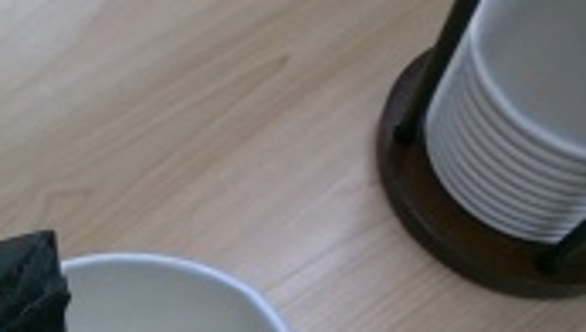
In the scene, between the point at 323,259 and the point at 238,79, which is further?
the point at 238,79

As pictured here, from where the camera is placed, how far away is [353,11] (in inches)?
12.01

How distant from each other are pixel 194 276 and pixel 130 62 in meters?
0.159

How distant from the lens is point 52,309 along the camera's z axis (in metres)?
0.088

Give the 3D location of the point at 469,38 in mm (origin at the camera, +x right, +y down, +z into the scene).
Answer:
(51, -36, 220)

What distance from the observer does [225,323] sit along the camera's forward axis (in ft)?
0.492

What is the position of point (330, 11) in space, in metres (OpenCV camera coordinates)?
(0.015, -0.060, 0.303)

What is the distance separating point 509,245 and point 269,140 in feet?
0.298

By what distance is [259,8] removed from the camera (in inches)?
11.86

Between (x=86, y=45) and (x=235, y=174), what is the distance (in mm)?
78

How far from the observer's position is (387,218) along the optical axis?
0.253m

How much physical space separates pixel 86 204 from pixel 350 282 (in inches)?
3.59

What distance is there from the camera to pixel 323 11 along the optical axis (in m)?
0.303

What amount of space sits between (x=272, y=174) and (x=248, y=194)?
1.2 centimetres

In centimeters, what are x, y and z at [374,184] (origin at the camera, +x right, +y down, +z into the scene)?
(2.9, 0.7, 26.0)

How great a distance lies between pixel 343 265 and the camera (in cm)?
24.2

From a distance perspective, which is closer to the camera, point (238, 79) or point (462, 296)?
point (462, 296)

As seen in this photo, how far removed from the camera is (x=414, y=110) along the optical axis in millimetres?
245

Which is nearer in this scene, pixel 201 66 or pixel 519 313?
pixel 519 313

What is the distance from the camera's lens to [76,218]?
9.52 inches

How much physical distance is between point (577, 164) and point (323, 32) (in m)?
0.126
